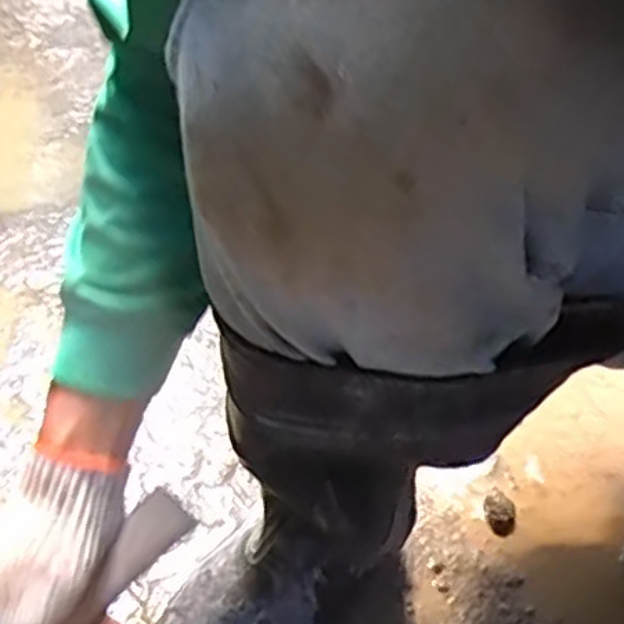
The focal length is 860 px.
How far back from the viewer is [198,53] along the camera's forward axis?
24.2 cm

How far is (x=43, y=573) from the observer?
0.397 metres

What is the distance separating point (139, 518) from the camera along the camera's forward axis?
0.454m

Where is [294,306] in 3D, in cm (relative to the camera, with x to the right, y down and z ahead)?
(-0.7, -0.1, 29.0)

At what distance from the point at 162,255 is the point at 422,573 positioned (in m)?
0.364

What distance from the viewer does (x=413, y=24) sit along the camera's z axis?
0.691 ft

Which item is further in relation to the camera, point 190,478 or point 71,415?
point 190,478

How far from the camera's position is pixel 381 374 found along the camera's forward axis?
0.347 m

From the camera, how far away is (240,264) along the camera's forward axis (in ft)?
0.888

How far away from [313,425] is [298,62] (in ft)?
0.620

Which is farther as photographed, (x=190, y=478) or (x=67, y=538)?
(x=190, y=478)

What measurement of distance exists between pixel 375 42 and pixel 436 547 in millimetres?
534

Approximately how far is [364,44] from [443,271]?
0.076 metres

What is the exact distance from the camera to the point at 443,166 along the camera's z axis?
0.226 meters

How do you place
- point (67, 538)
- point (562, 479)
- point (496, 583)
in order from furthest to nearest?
point (562, 479)
point (496, 583)
point (67, 538)

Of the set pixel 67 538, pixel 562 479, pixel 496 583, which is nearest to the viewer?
pixel 67 538

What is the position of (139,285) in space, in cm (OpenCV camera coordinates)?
(-8.7, -1.3, 42.9)

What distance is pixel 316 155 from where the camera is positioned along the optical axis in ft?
0.761

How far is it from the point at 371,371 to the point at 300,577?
0.238 m

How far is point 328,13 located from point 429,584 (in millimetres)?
524

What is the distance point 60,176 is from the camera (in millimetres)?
993

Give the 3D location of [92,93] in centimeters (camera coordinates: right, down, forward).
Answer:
(-28.3, -27.7, 111.5)

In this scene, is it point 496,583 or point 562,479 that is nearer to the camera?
point 496,583
